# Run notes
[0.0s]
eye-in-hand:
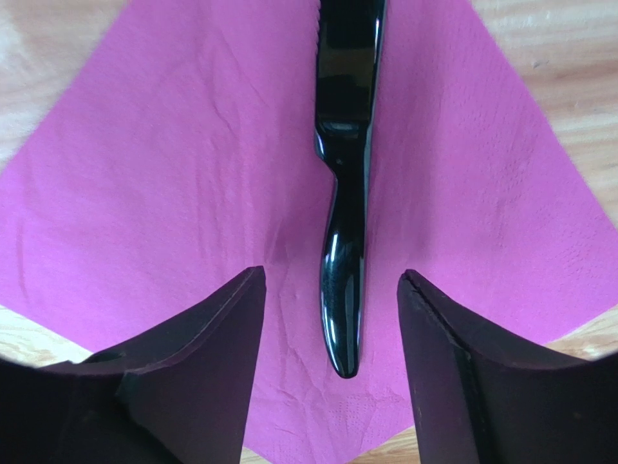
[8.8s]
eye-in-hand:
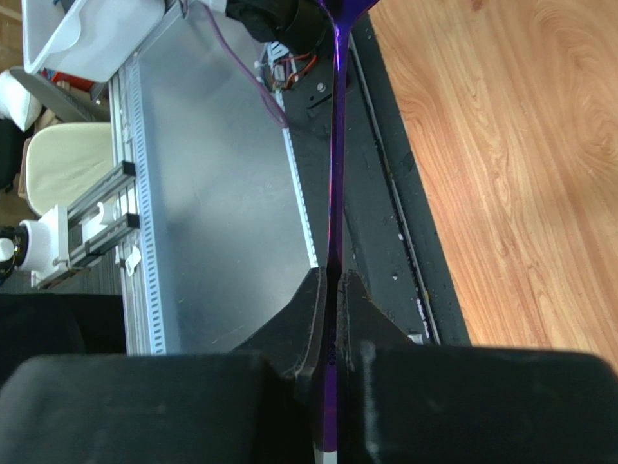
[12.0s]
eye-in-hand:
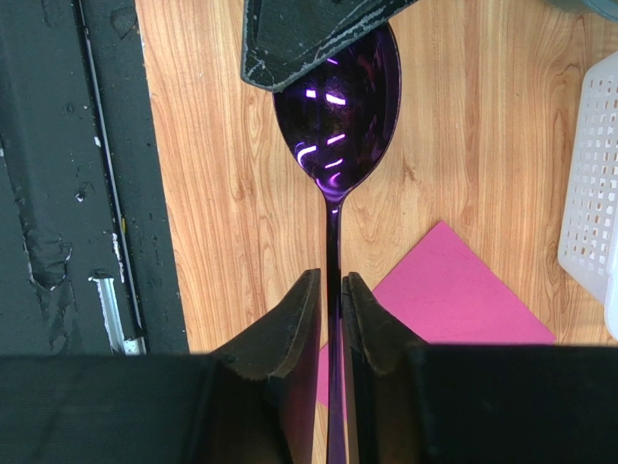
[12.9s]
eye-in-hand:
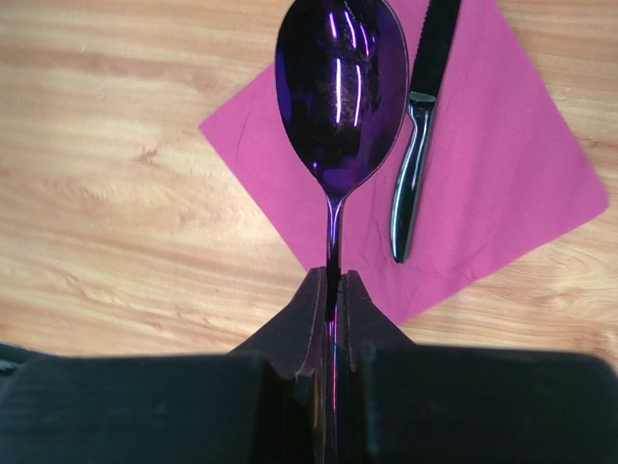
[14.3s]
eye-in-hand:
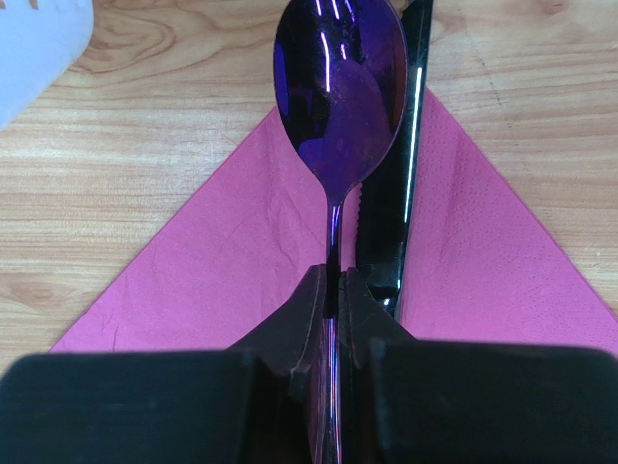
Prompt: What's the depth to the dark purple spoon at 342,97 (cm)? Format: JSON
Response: {"value_cm": 10.8}

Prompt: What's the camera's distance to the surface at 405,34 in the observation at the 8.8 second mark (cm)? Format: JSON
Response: {"value_cm": 47.5}

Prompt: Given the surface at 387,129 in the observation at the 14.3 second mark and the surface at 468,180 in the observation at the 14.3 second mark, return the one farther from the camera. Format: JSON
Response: {"value": "surface at 468,180 in the observation at the 14.3 second mark"}

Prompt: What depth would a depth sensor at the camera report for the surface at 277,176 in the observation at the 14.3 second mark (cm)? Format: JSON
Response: {"value_cm": 15.0}

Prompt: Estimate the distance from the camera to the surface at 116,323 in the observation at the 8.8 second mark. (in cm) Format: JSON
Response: {"value_cm": 84.4}

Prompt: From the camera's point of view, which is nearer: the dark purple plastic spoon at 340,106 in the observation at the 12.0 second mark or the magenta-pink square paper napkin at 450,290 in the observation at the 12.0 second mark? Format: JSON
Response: {"value": "dark purple plastic spoon"}

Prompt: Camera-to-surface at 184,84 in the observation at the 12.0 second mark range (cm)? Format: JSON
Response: {"value_cm": 31.5}

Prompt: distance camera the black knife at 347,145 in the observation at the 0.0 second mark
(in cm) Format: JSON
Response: {"value_cm": 13.8}

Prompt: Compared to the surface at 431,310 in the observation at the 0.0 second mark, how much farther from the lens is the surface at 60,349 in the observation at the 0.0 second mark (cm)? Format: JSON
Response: {"value_cm": 8.9}

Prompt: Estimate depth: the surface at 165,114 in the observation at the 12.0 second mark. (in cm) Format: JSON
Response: {"value_cm": 31.7}

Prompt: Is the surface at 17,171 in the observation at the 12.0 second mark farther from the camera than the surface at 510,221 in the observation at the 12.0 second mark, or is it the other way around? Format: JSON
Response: {"value": "surface at 510,221 in the observation at the 12.0 second mark"}

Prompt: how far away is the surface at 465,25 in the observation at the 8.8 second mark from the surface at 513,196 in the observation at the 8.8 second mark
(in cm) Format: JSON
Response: {"value_cm": 19.4}

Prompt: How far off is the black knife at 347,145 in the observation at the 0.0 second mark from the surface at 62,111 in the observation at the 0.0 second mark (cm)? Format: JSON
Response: {"value_cm": 9.3}

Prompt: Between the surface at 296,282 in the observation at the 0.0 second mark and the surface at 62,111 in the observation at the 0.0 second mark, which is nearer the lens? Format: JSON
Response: {"value": "surface at 62,111 in the observation at the 0.0 second mark"}

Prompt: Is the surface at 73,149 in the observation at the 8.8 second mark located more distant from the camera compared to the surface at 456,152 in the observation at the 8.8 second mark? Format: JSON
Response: {"value": true}

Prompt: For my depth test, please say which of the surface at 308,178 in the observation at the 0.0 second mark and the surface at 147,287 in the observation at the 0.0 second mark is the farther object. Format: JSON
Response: {"value": "surface at 147,287 in the observation at the 0.0 second mark"}

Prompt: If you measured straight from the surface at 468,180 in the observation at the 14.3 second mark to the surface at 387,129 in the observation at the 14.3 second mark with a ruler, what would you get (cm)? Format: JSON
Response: {"value_cm": 4.7}

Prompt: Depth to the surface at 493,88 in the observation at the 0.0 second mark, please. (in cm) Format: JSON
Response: {"value_cm": 13.0}

